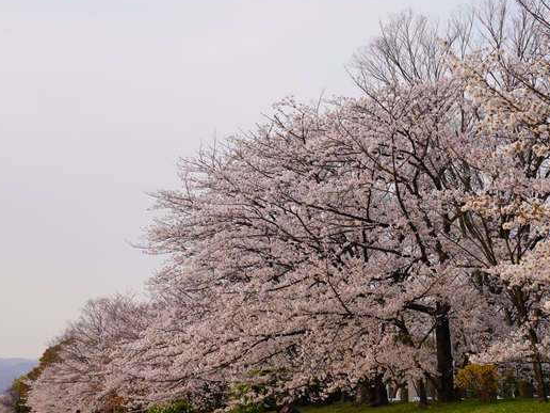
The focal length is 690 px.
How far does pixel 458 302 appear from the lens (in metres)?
15.4

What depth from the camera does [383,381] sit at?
1755 centimetres

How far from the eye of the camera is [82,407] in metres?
38.7

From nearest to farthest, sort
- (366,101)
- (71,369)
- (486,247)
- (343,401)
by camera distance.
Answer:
(486,247) < (366,101) < (343,401) < (71,369)

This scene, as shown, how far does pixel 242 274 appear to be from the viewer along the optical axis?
17.5m

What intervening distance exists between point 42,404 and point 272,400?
27.5 metres

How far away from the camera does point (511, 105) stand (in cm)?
824

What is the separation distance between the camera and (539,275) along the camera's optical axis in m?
9.33

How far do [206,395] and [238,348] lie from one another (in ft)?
26.1

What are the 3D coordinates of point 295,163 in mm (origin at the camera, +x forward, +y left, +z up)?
(17421, -523, 1069)

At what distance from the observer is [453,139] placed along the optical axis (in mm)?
15078

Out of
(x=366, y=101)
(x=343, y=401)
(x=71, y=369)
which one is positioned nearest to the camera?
(x=366, y=101)

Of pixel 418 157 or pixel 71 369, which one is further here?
pixel 71 369

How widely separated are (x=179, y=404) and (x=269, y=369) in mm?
12340

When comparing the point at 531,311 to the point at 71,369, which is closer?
the point at 531,311

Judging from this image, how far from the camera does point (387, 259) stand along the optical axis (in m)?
16.1

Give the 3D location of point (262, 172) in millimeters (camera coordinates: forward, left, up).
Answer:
(16539, 289, 811)

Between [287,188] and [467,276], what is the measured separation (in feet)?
16.8

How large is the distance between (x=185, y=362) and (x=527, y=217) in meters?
11.3

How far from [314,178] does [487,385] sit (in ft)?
20.9

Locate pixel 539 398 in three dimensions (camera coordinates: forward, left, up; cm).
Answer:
(1433, -554, -401)

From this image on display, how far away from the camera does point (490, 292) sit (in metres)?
16.9

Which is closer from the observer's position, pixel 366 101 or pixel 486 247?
pixel 486 247
